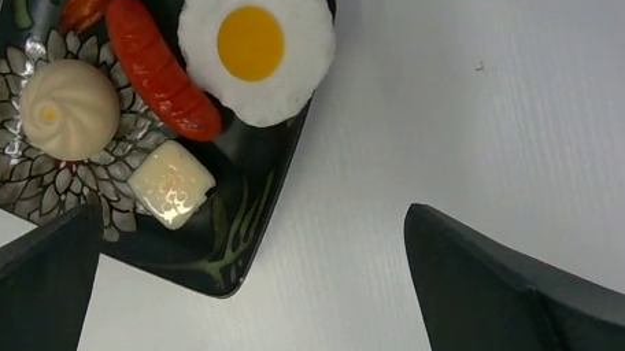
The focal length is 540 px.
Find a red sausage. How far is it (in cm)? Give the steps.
Location: (156, 74)
Edges: (108, 4), (205, 140)
Span in pixels = √((205 − 108)² + (140 − 4)²) = 167 px
Actual span ≈ 9.1 cm
Distance from the camera = focal length × actual span ÷ span in pixels = 540 × 9.1 ÷ 167 = 29.4 cm
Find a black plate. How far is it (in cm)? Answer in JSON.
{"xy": [207, 255], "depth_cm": 32.3}
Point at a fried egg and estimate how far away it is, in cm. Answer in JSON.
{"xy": [256, 32], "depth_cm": 28.2}
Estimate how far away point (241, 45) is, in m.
0.287
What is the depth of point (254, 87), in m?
0.291
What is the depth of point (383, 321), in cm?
32.3
